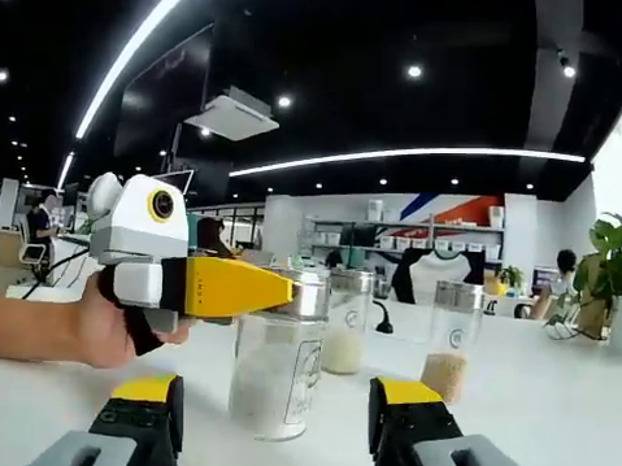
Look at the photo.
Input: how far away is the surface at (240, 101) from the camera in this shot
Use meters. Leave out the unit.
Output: 2.8
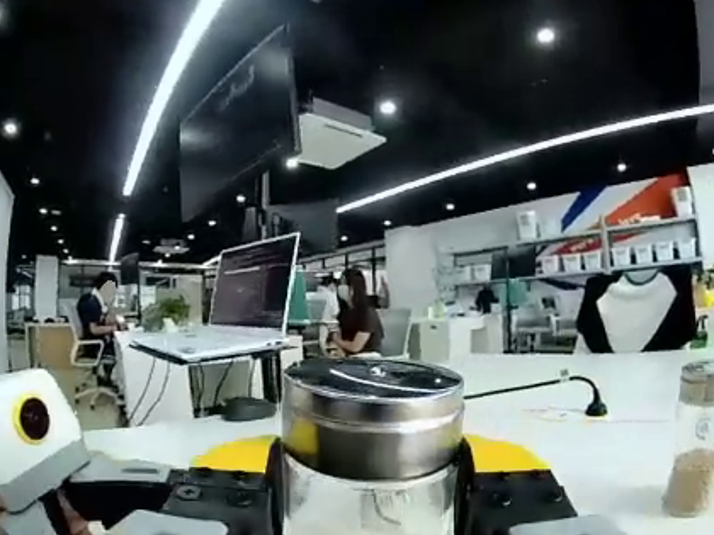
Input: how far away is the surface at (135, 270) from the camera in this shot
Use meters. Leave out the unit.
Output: 3.7
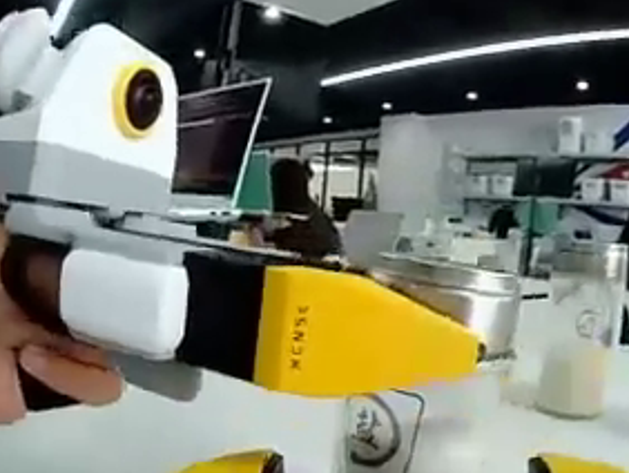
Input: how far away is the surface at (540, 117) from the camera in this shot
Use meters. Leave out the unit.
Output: 5.1
